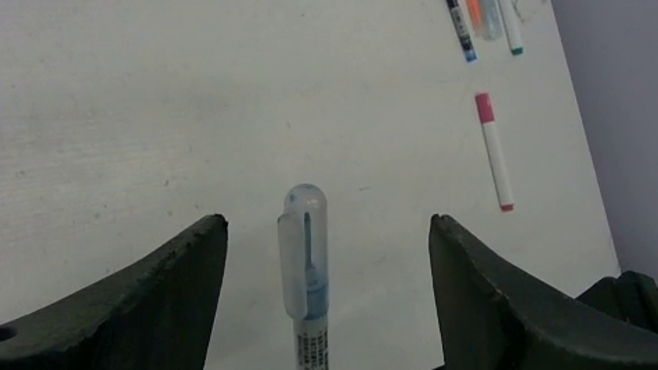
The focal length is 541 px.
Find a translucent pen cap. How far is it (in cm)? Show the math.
Position in the image: (303, 242)
Edges: (280, 252), (326, 252)
Size in pixels = 326 - 280 = 46 px
Real size ≈ 1.3 cm
Distance from the camera = focal length · real size / size in pixels = 541 · 1.3 / 46 = 15.3 cm
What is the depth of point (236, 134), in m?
0.369
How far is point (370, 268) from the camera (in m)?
0.422
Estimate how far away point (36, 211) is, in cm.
28.2
